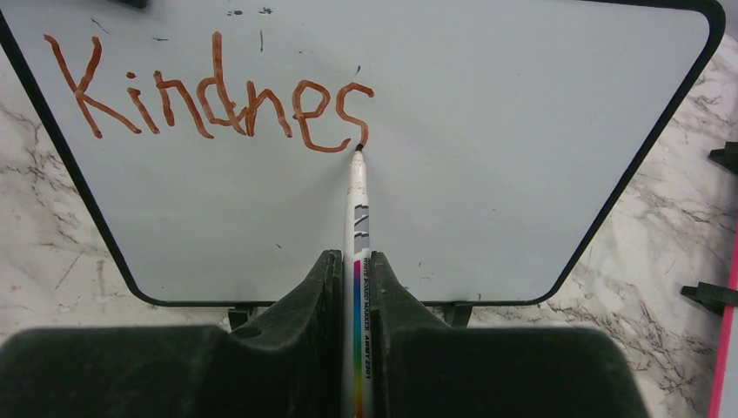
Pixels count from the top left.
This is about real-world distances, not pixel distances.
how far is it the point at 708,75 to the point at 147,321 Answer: About 59.8 centimetres
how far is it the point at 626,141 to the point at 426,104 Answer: About 10.7 centimetres
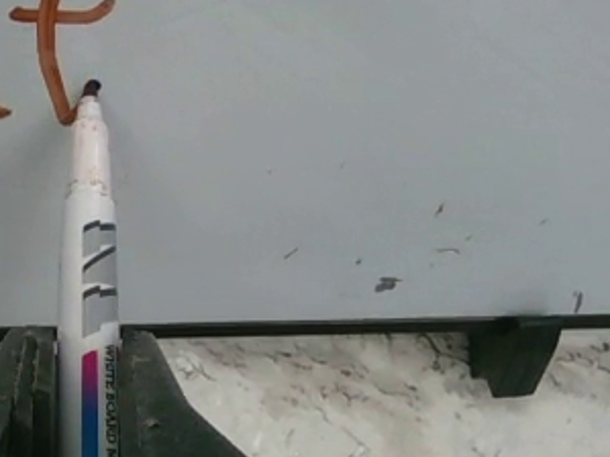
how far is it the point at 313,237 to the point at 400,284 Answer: About 3.2 centimetres
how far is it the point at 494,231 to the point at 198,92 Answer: About 8.9 centimetres
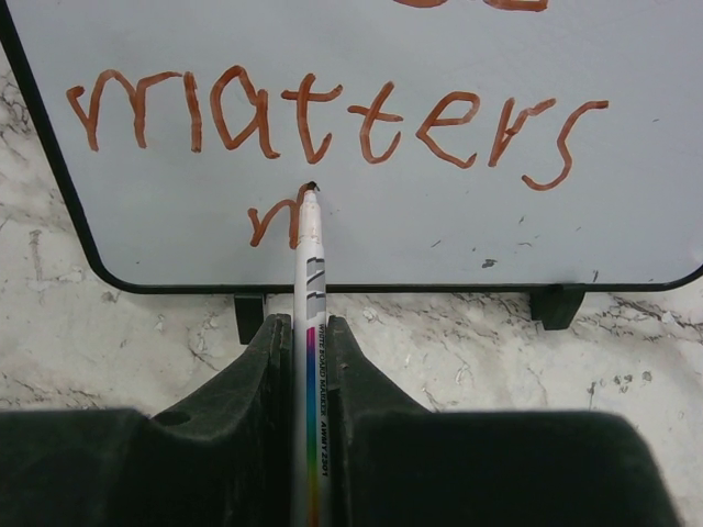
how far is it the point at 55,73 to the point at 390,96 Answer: About 11.1 centimetres
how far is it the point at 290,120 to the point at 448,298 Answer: About 14.1 centimetres
